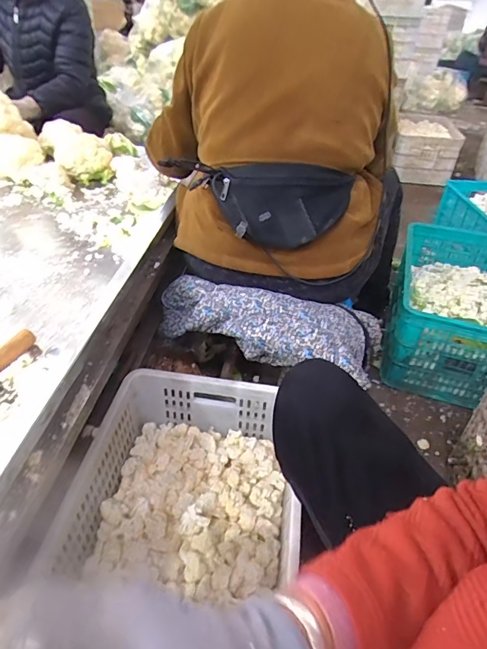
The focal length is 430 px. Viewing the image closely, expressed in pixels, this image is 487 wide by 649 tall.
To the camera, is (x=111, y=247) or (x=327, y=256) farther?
(x=111, y=247)

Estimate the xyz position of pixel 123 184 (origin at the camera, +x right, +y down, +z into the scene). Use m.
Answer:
(-0.363, -0.424, 1.293)

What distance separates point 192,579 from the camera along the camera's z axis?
667mm

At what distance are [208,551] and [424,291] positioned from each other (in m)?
0.918

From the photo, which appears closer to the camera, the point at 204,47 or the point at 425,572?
the point at 425,572

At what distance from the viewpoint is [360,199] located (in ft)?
2.727

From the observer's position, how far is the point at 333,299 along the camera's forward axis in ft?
2.953

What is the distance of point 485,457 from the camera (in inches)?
34.03

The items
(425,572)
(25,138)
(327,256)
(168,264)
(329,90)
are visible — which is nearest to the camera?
(425,572)

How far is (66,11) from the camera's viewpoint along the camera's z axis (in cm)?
164.4

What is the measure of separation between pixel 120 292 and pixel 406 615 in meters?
0.648

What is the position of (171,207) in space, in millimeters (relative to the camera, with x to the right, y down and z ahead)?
(-171, -277, 1012)

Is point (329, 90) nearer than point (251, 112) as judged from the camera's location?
Yes

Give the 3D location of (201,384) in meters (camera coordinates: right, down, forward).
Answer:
(-0.083, 0.118, 0.845)

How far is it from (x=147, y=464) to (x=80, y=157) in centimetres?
98.3

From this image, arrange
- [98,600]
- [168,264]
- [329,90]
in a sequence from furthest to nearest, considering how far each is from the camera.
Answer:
[168,264]
[329,90]
[98,600]

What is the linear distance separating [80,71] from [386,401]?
1796 mm

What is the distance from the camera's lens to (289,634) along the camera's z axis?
21.6cm

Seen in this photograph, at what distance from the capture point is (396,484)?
448mm

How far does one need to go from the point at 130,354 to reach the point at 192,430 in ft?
0.663

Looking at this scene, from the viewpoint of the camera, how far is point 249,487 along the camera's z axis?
32.45 inches

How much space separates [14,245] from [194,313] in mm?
507

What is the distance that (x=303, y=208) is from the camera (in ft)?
2.470
